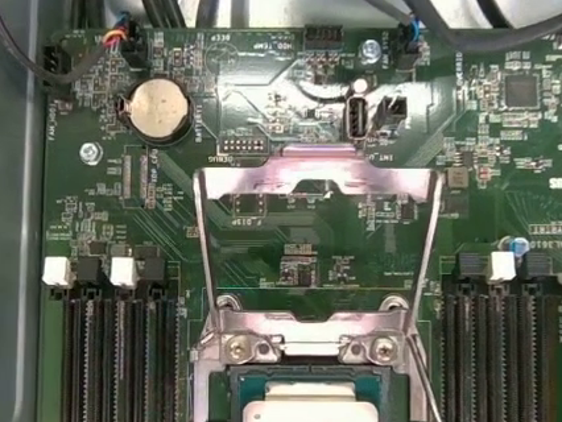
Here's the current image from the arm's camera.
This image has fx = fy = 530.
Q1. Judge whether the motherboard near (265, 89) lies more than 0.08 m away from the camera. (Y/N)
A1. Y

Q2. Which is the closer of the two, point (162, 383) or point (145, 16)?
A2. point (162, 383)

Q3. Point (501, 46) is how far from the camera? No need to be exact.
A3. around 0.17 m

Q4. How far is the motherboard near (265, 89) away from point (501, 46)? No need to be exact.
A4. around 0.08 m

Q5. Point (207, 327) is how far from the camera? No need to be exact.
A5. around 0.17 m

